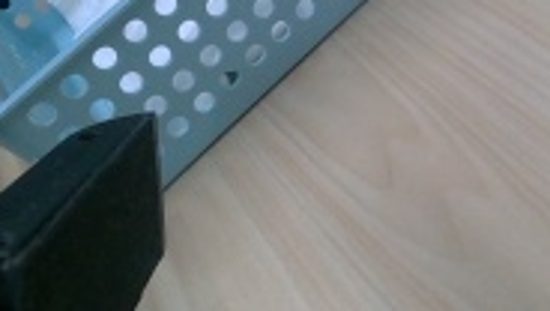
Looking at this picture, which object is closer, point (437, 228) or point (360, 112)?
point (437, 228)

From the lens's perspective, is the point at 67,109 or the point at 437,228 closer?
the point at 437,228

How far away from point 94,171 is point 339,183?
179 millimetres

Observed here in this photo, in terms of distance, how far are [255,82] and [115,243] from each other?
213 mm

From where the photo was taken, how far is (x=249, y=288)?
0.815 ft

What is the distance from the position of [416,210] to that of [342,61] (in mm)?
90

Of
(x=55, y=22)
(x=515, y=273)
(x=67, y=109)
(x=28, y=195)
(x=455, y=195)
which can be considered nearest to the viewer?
(x=28, y=195)

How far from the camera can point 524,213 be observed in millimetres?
207

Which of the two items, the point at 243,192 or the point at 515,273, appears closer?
the point at 515,273

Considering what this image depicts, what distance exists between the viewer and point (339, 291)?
22.8 centimetres

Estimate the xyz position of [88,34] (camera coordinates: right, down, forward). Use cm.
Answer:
(-6.6, -4.4, 23.9)

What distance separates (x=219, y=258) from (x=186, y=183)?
47 mm

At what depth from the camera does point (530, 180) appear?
212mm

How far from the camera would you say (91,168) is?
81 millimetres

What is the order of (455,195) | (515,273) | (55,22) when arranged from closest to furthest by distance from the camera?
(515,273), (455,195), (55,22)

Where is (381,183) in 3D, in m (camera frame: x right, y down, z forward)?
(0.040, 0.011, 0.243)

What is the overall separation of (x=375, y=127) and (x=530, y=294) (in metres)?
0.094

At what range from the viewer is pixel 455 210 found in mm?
221

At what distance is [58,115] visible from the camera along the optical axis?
25.3cm

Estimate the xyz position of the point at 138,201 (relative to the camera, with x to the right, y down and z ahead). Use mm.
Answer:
(-18, 6, 92)

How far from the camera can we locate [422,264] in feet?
0.711

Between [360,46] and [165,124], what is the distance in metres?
0.092

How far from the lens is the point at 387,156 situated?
9.80 inches
